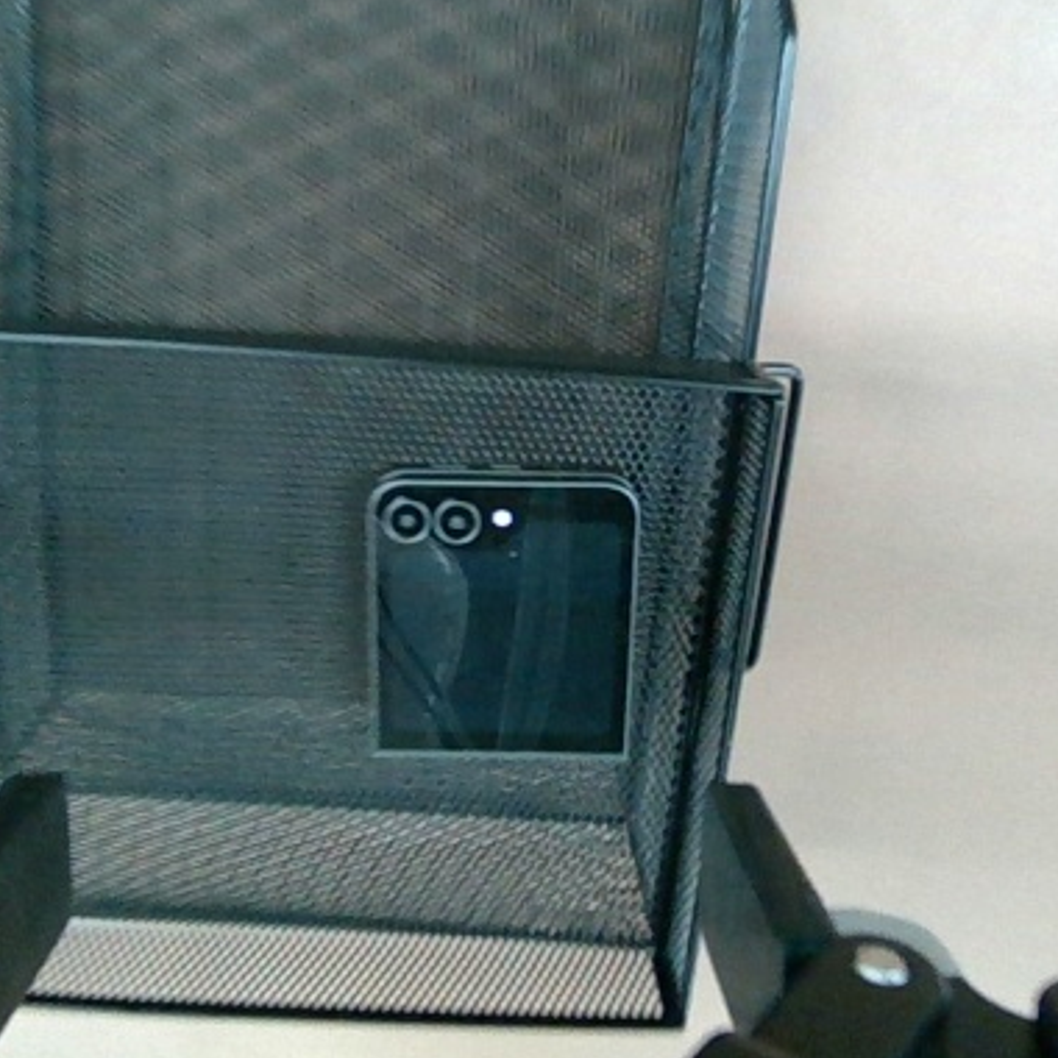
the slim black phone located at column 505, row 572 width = 7.1 cm
